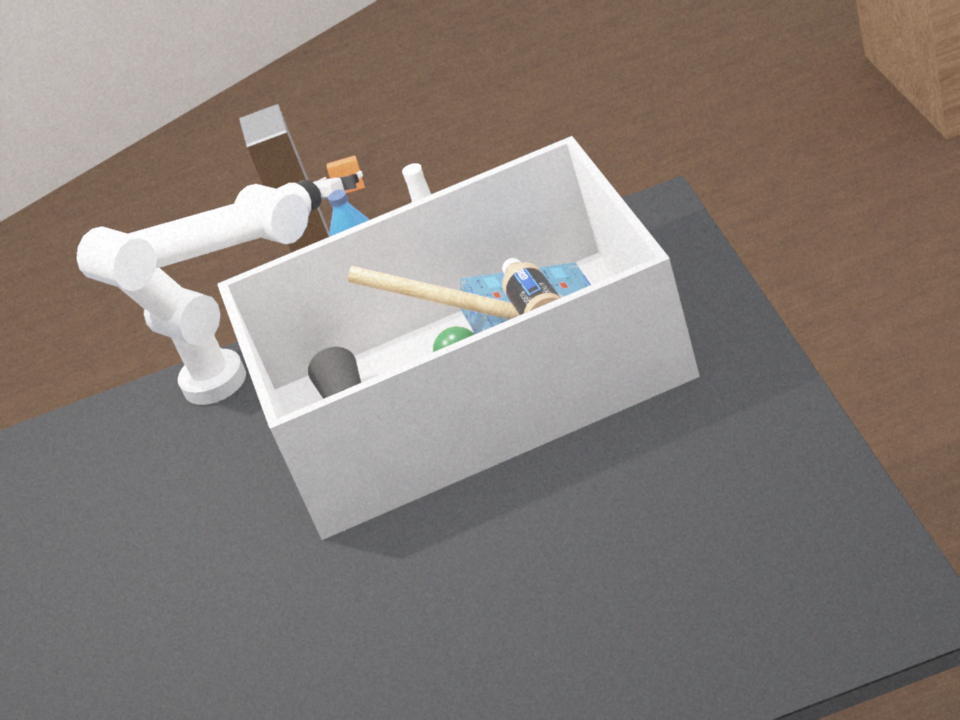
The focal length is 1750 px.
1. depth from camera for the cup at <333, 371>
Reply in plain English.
Around 2.69 m.
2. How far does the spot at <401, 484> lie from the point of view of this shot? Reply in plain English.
Its depth is about 2.50 m.
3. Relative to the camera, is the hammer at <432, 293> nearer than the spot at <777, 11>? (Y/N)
Y
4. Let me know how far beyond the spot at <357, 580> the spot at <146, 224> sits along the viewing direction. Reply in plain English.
Just about 2.84 m.
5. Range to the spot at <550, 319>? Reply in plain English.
Maybe 2.43 m.
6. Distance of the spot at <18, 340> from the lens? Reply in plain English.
Its depth is about 4.96 m.
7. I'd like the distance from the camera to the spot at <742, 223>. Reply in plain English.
I'd say 4.44 m.
